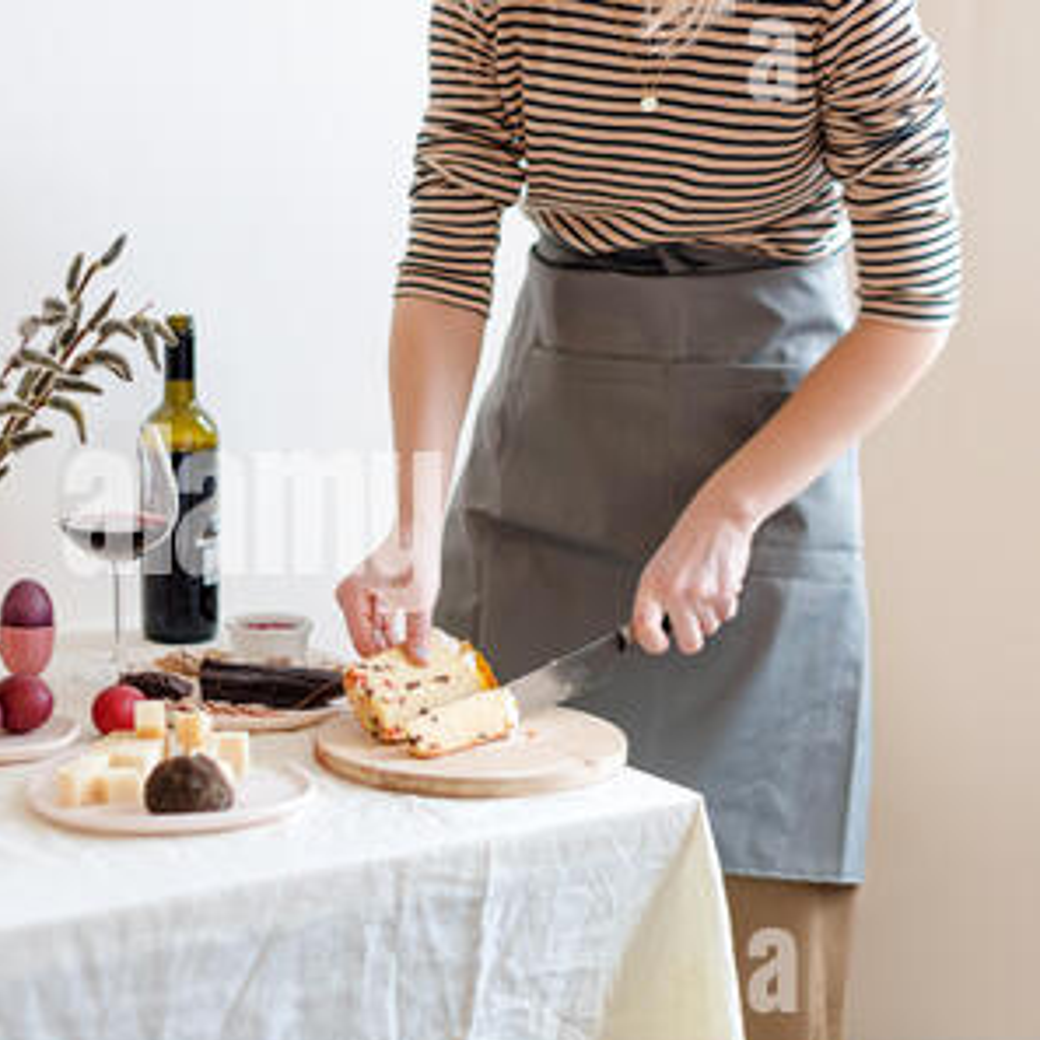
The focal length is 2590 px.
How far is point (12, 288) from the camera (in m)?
2.632
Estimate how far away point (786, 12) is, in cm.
218.4
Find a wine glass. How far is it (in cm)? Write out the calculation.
Position in the image: (120, 516)
Endpoints: (103, 681), (145, 425)
Size in pixels = √((145 - 103)² + (681 - 425)²) = 259 px
Physical size ≈ 23.0 cm
Depth = focal length × physical size / size in pixels = 2590 × 23.0 / 259 = 230.0 cm
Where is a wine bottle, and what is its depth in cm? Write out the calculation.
Position in the image: (197, 509)
Endpoints: (183, 642), (187, 316)
Size in pixels = √((187 - 183)² + (642 - 316)²) = 326 px
Physical size ≈ 31.7 cm
Depth = focal length × physical size / size in pixels = 2590 × 31.7 / 326 = 251.8 cm
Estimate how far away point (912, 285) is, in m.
2.180
